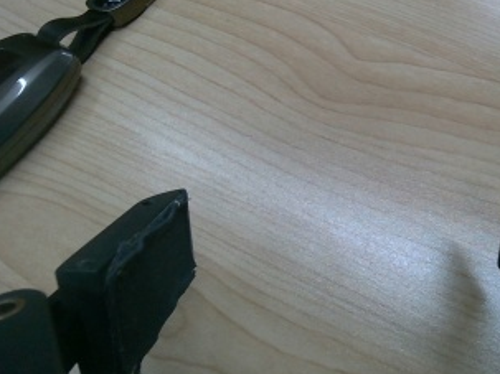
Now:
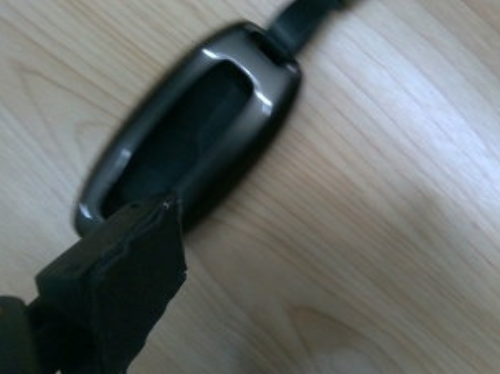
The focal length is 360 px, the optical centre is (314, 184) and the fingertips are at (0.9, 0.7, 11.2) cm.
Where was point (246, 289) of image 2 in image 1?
[26, 249]
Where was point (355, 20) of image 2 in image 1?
[131, 33]
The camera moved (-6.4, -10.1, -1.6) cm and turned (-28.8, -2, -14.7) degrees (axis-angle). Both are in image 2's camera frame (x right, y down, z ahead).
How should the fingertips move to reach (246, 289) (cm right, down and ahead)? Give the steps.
In image 1: (26, 249)
Lens distortion: small
With the camera's turn undone = (26, 249) rotated by (28.8, 2, 14.7) degrees = (38, -16)
Disparity in y = -16 − 289 = -305 px
Pixels from centre = -16 − 184 = -200 px
Depth = (focal length × move down − pixels from centre × move ahead) / disparity = (360 × (-10.1) − (-200) × (-1.6)) / (-305) = (-3636 − 320) / (-305) = -3956 / (-305) = 13.0 cm
Right of the camera = (x − centre x) × depth / focal length = (246 − 314) × 13.0 / 360 = -2.5 cm
Down from the camera = (y − centre y) × depth / focal length = (289 − 184) × 13.0 / 360 = 3.8 cm
From the fingertips = (right, down, depth) − fingertips = (-2.5, 3.8, 13.0) − (0.9, 0.7, 11.2) = (-3.4, 3.1, 1.8) cm
Between the fingers? no
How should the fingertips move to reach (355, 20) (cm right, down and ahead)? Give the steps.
In image 1: (131, 33)
Lens distortion: small
With the camera's turn undone = (131, 33) rotated by (28.8, 2, 14.7) degrees = (152, -337)
Disparity in y = -337 − 20 = -357 px
Pixels from centre = -337 − 184 = -521 px
Depth = (focal length × move down − pixels from centre × move ahead) / disparity = (360 × (-10.1) − (-521) × (-1.6)) / (-357) = (-3636 − 833.6) / (-357) = -4469.6 / (-357) = 12.5 cm
Right of the camera = (x − centre x) × depth / focal length = (355 − 314) × 12.5 / 360 = 1.4 cm
Down from the camera = (y − centre y) × depth / focal length = (20 − 184) × 12.5 / 360 = -5.7 cm
From the fingertips = (right, down, depth) − fingertips = (1.4, -5.7, 12.5) − (0.9, 0.7, 11.2) = (0.5, -6.4, 1.3) cm
Between the fingers? no
